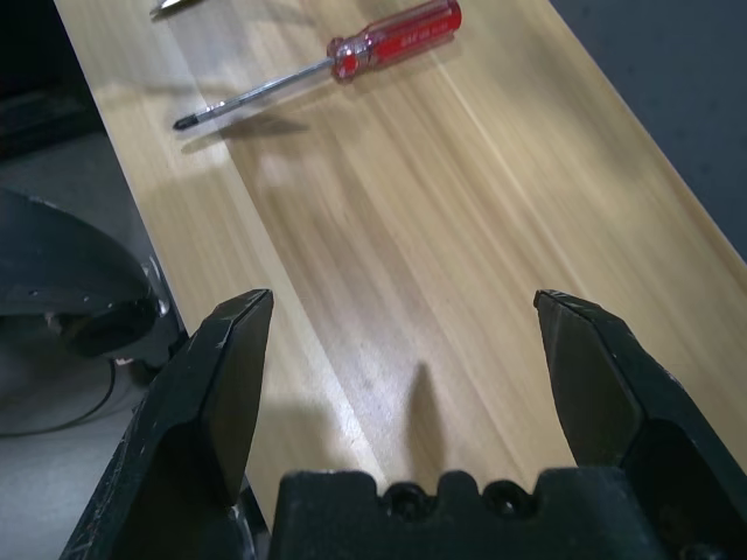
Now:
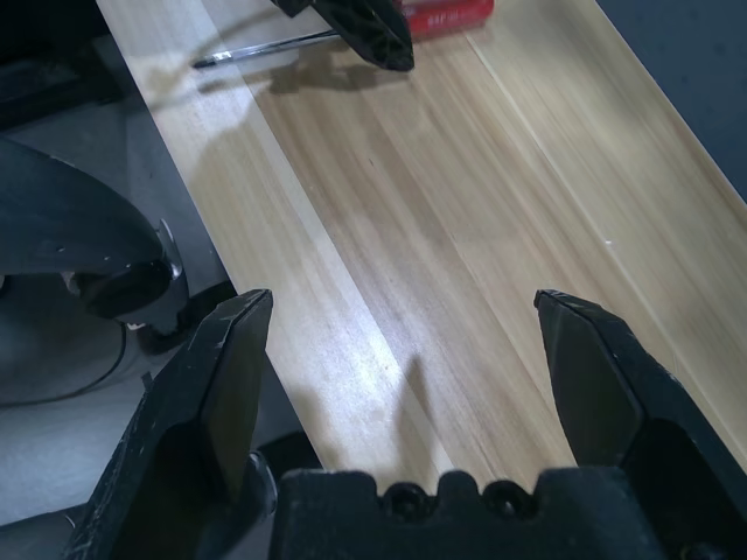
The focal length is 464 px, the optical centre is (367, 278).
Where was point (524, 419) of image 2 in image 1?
hidden
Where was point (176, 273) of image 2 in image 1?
[164, 310]
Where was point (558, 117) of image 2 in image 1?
[547, 172]
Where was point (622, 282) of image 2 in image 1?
hidden
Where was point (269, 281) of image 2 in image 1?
hidden
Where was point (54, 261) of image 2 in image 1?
[33, 303]
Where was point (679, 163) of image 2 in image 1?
[676, 223]
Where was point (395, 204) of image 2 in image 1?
[369, 264]
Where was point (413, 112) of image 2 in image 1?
[394, 166]
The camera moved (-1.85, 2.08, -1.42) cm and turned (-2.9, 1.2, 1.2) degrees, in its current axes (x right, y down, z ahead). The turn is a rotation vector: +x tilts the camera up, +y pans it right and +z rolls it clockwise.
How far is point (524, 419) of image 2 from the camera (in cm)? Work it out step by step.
In image 1: hidden, so can't triangulate
Depth ≈ 22.1 cm
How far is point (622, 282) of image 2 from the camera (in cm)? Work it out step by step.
In image 1: hidden, so can't triangulate
Depth ≈ 24.7 cm
